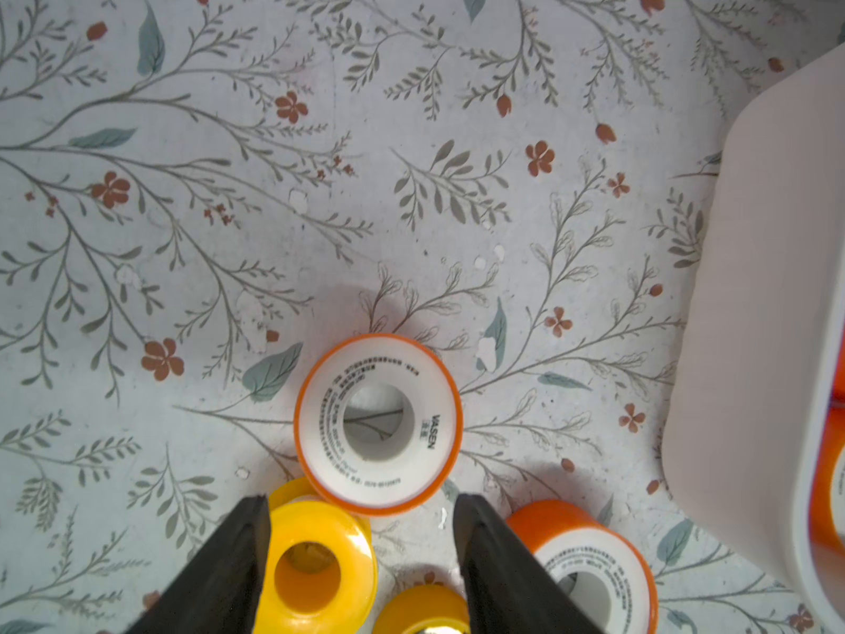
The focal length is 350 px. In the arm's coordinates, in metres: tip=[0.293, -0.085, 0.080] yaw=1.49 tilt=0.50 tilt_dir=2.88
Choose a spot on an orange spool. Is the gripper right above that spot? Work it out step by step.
Orange spool: pixel (379, 423)
Going straight down, the gripper lands at: (359, 446)
Gap right in the image ≈ 0.011 m
Gap up in the image ≈ 0.003 m
Image right, in the arm's axes = (cos(yaw), sin(yaw)) = (cos(1.49), sin(1.49)) = (0.081, 0.997)
Image up, in the arm's axes = (-sin(yaw), cos(yaw)) = (-0.997, 0.081)
Move = gap right * image right + gap up * image up = 0.011 * (0.081, 0.997) + 0.003 * (-0.997, 0.081) = (-0.002, 0.011) m
Target = tip + move = (0.293, -0.085) + (-0.002, 0.011) = (0.291, -0.074) m
Length of the move = sqrt((-0.002)^2 + 0.011^2) = 0.011 m
Lined up (within 0.02 m)? 0.011 < 0.02, so yes
